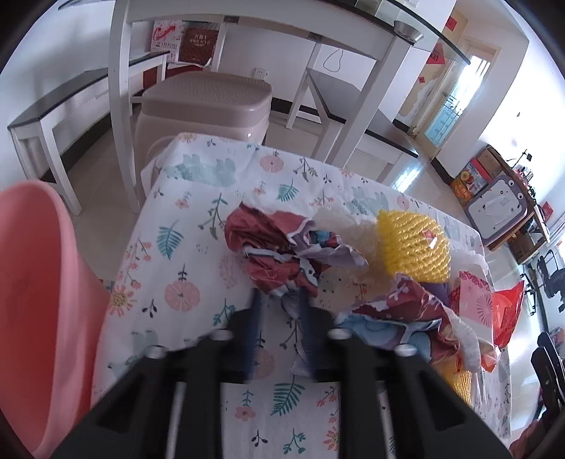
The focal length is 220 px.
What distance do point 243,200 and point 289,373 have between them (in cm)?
13.9

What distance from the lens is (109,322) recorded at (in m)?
0.092

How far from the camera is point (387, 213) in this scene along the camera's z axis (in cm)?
14.3

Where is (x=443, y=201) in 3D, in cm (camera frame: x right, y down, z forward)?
(153.8, -36.7, 162.1)

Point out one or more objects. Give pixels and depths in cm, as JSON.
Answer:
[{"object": "crumpled wrapper", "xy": [279, 244], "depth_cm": 13.0}]

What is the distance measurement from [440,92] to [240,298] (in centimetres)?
348.7

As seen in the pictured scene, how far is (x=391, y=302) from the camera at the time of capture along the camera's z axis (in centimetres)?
11.1

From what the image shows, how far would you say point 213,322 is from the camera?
4.79 inches

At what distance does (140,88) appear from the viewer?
1.036m

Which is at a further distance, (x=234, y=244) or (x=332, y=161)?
(x=332, y=161)

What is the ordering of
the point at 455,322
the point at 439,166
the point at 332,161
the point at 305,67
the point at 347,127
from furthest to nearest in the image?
the point at 439,166, the point at 305,67, the point at 332,161, the point at 347,127, the point at 455,322

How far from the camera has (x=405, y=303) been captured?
105 millimetres

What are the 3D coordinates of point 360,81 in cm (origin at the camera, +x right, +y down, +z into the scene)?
(56.6, -113.0, 118.0)

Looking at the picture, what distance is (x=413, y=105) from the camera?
7.291 feet

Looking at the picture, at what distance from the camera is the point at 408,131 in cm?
255.1

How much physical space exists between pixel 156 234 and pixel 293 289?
0.102 metres

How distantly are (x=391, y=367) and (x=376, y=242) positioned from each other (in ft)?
0.299

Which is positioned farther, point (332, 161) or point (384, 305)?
point (332, 161)
